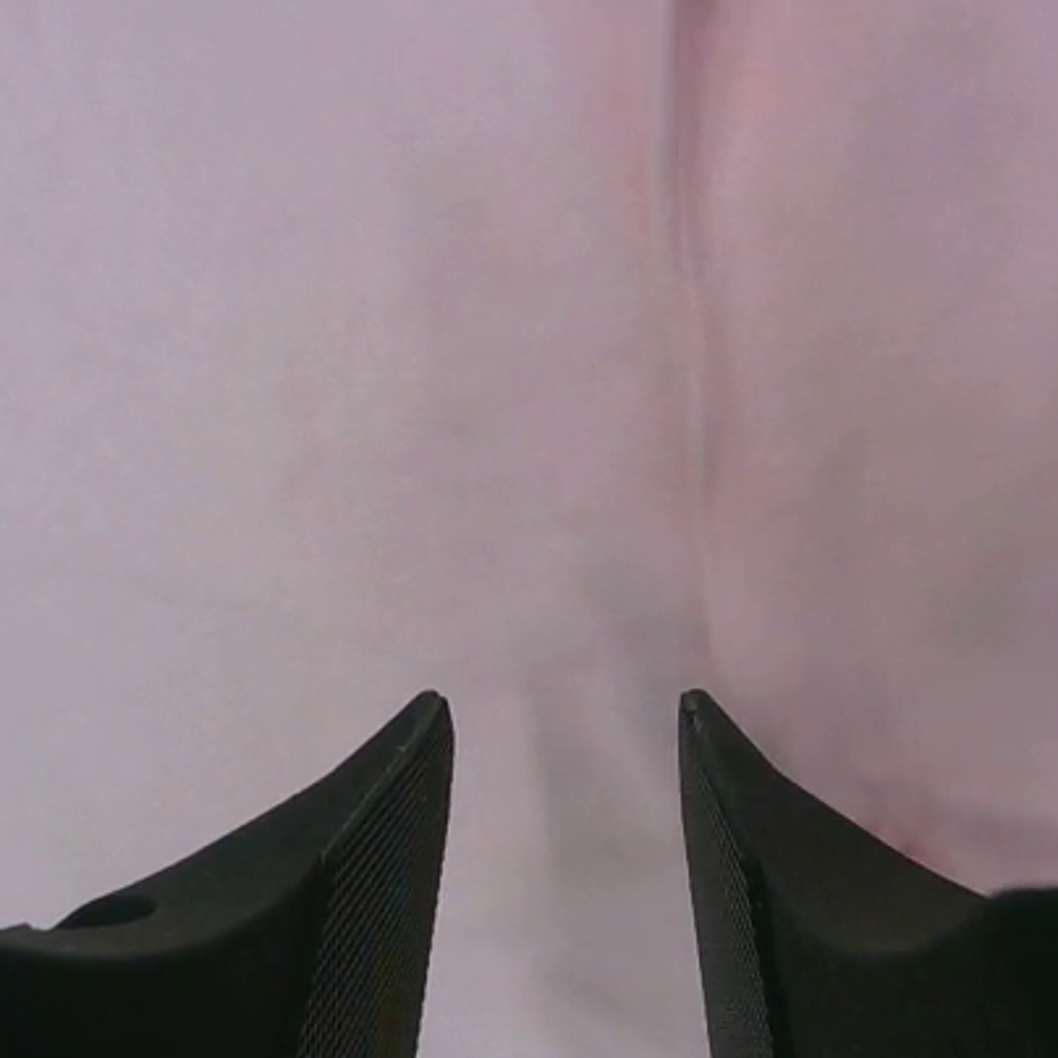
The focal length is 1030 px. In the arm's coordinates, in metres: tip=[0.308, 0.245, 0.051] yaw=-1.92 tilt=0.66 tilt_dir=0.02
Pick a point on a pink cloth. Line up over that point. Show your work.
Pink cloth: at (899, 349)
Spot straight below the gripper: (623, 637)
Offset right in the picture: about 0.044 m
Offset up in the picture: about 0.050 m
Picture right, in the arm's axes = (cos(yaw), sin(yaw)) = (cos(-1.92), sin(-1.92)) = (-0.342, -0.940)
Picture up, in the arm's axes = (-sin(yaw), cos(yaw)) = (0.940, -0.342)
Move = offset right * picture right + offset up * picture up = 0.044 * (-0.342, -0.940) + 0.050 * (0.940, -0.342) = (0.032, -0.058) m
Target = tip + move = (0.308, 0.245) + (0.032, -0.058) = (0.340, 0.187) m
Length of the move = sqrt(0.032^2 + (-0.058)^2) = 0.066 m
Lined up already (within 0.02 m)? 0.066 >= 0.02, so no
